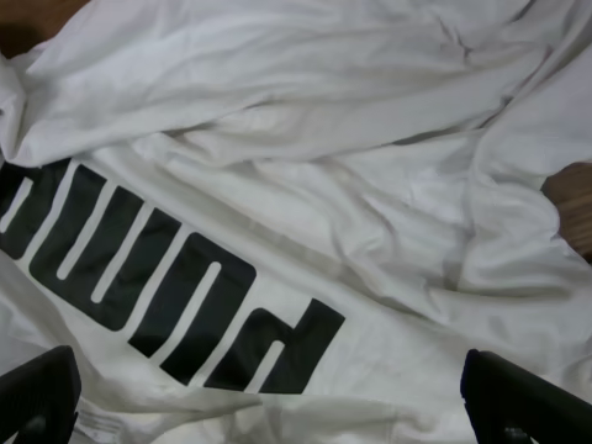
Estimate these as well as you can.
Operator: Quick one: fingertip distance to the garment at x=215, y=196 (millimetres)? Return JSON.
Robot: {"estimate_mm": 163}
